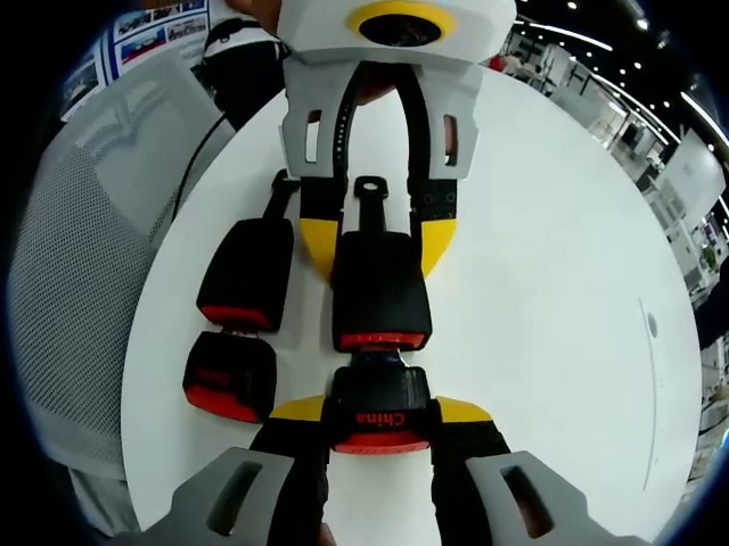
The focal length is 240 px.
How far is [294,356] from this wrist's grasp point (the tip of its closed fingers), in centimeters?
5.6

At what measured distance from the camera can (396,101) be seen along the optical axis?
0.33 metres

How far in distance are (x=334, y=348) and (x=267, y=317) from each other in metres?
0.04

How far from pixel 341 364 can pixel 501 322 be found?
11.8cm

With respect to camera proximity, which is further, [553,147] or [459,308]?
[553,147]

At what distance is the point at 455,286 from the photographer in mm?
171

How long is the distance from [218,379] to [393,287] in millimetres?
109

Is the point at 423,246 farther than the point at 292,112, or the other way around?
the point at 423,246

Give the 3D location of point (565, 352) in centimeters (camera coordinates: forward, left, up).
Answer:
(15.0, -16.3, -5.9)

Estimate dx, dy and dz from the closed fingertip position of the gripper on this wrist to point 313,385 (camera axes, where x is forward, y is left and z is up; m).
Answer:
(0.007, 0.039, 0.000)

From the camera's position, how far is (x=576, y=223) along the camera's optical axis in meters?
0.23

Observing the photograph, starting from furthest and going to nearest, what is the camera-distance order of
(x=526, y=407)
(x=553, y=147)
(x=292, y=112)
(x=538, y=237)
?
(x=553, y=147) > (x=538, y=237) > (x=526, y=407) > (x=292, y=112)

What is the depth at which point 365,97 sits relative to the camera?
112mm

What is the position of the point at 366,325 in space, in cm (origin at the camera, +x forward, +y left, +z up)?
(12.1, 0.3, -2.2)

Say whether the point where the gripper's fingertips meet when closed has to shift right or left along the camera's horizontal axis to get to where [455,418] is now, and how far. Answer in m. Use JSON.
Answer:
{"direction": "right", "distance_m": 0.029}

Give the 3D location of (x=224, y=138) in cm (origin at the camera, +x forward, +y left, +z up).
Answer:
(25.9, 21.5, 21.1)

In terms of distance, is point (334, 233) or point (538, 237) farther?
point (538, 237)

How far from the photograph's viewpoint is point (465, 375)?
141 millimetres

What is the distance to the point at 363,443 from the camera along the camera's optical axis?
3.82 inches

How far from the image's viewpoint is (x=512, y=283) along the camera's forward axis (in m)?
0.18

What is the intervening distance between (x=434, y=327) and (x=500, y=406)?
0.07 metres

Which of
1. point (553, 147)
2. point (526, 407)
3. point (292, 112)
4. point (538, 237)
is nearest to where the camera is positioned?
point (292, 112)

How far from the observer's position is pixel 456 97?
0.09 m

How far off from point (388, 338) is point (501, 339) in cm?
9.1

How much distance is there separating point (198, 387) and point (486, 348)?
0.592ft

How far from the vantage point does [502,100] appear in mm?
462

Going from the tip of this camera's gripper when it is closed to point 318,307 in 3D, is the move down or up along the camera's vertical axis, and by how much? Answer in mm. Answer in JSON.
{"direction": "up", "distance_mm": 45}
